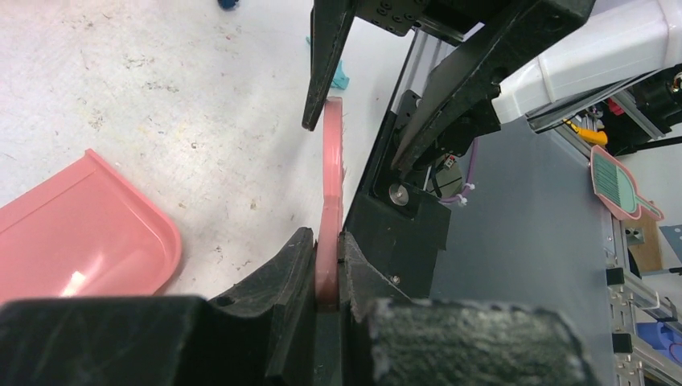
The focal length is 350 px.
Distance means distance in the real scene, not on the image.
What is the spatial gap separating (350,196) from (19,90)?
1.036 feet

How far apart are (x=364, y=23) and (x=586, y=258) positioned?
0.557 metres

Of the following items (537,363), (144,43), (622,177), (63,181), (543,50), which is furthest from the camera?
(622,177)

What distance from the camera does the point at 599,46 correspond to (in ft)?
0.966

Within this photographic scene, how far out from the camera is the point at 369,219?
41.1 centimetres

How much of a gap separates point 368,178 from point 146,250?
25.4 centimetres

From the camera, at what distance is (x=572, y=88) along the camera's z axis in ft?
1.065

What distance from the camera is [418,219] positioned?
0.446 meters

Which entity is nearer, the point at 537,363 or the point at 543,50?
the point at 537,363

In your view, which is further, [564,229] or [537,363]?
[564,229]

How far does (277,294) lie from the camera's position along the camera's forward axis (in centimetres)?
8.0

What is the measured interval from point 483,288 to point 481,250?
0.172 feet

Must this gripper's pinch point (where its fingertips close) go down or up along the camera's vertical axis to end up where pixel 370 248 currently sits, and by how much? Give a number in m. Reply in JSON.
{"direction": "down", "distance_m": 0.042}

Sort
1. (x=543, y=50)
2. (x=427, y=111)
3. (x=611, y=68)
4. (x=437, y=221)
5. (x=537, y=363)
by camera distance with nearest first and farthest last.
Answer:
(x=537, y=363), (x=543, y=50), (x=427, y=111), (x=611, y=68), (x=437, y=221)

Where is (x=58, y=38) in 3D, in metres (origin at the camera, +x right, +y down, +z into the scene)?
(-0.255, -0.144, 0.312)

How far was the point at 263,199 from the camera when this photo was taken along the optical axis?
35.5 cm

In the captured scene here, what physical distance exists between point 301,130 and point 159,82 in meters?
0.153

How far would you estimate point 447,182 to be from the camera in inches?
19.69

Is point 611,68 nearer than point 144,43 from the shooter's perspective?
Yes

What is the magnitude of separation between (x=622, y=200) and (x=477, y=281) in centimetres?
49.0

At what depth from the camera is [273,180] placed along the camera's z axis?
36.8 centimetres

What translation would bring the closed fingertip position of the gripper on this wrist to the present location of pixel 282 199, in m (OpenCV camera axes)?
(-0.054, -0.015, 0.217)

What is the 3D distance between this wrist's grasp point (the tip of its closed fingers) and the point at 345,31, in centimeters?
10.2

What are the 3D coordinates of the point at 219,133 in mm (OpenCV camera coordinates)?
(-122, -66, 357)

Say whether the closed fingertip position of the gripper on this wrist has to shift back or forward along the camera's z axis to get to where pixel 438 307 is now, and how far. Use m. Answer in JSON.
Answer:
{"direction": "back", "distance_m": 0.116}

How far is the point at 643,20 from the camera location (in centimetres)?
28.2

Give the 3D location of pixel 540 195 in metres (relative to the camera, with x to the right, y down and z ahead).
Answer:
(0.357, -0.003, 0.611)
